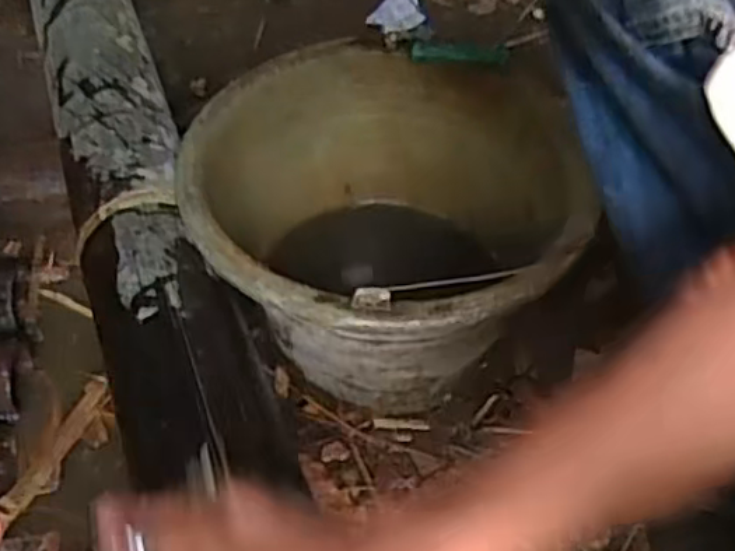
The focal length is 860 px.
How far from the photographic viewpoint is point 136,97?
66.8 centimetres

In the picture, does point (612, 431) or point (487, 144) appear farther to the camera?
point (487, 144)

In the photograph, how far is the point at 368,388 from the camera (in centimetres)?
63.7

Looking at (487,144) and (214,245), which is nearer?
(214,245)

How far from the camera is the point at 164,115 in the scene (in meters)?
0.673

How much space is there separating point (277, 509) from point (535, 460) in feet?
0.384

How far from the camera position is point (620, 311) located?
2.320ft

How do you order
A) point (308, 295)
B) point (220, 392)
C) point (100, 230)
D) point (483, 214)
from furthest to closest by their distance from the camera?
1. point (483, 214)
2. point (100, 230)
3. point (308, 295)
4. point (220, 392)

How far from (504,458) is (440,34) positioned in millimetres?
774

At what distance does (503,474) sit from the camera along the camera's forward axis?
1.134 ft

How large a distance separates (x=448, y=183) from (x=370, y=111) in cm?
9.3

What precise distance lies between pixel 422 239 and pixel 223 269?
0.251 metres

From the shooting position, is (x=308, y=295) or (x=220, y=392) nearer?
(x=220, y=392)

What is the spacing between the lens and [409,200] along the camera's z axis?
29.68 inches

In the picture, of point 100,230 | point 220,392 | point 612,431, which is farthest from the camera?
point 100,230

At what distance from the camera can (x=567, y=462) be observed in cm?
34.0

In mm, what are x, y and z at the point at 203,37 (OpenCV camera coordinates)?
(-202, -294, 1050)

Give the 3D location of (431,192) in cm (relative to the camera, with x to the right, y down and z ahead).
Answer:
(5.6, -7.2, 74.5)

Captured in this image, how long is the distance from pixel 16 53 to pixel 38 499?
0.586 m

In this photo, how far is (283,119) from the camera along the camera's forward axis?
2.196 ft

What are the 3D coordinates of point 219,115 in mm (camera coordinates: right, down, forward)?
(-108, -116, 618)

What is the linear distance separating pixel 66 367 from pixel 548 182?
17.15 inches

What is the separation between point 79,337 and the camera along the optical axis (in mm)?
750
